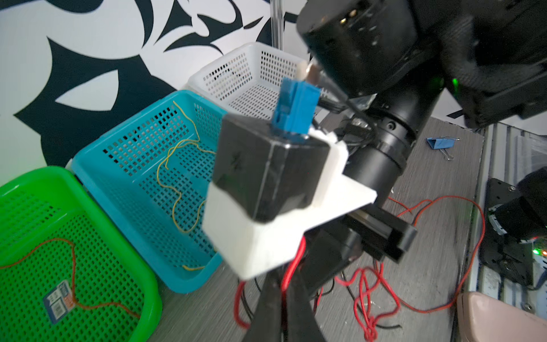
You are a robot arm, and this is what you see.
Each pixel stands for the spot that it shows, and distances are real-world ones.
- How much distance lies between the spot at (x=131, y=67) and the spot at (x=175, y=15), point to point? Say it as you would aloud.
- Sixteen centimetres
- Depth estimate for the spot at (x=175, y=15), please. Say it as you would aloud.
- Forty-six centimetres
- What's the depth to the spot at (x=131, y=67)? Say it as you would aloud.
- Forty-four centimetres
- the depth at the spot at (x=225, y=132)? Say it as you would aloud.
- Seven centimetres
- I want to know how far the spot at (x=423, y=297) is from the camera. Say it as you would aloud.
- Thirty-two centimetres
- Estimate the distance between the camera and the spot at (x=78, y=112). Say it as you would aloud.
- Forty centimetres
